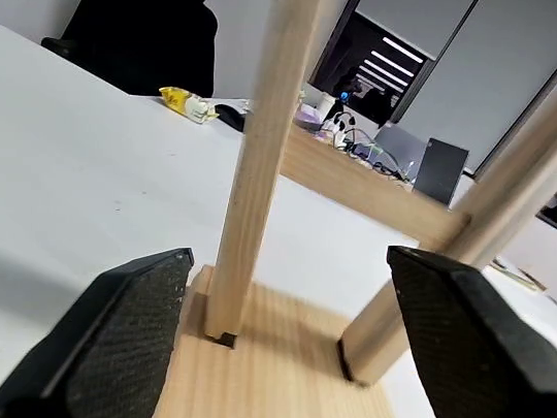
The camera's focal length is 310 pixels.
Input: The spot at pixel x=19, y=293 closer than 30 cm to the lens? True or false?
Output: true
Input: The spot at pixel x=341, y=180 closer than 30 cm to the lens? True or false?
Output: true
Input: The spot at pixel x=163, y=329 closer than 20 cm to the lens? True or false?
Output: true
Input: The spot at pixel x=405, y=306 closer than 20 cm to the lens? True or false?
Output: true
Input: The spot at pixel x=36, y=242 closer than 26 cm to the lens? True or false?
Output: true
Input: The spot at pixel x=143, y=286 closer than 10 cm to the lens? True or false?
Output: true
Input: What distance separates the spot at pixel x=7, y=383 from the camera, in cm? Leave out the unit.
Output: 4.4
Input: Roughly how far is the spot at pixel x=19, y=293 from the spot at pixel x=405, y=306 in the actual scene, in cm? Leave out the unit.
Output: 18.6
